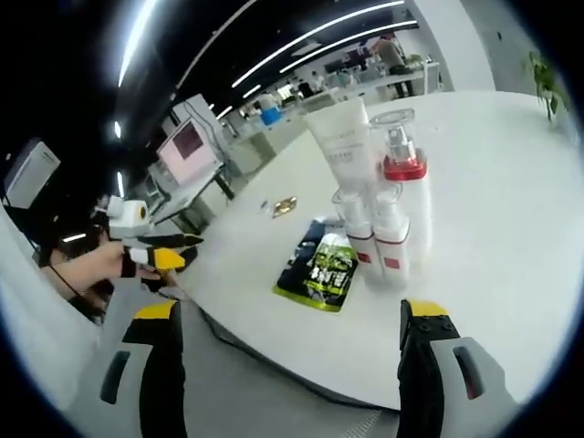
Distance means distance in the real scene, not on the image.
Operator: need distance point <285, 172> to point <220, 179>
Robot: Taking depth into account, point <285, 172> and point <220, 179> are 38 cm apart.
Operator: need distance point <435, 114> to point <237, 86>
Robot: Taking depth into account, point <435, 114> and point <237, 86> are 496 cm apart.
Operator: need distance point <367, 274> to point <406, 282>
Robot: Taking depth into account, point <367, 274> and point <406, 282> are 5 cm apart.
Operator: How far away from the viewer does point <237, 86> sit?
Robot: Relative to the camera, point <237, 86> sits at a depth of 393 cm.
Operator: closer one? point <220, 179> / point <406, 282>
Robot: In this photo, of point <220, 179> and point <406, 282>, the one closer to the camera is point <406, 282>.
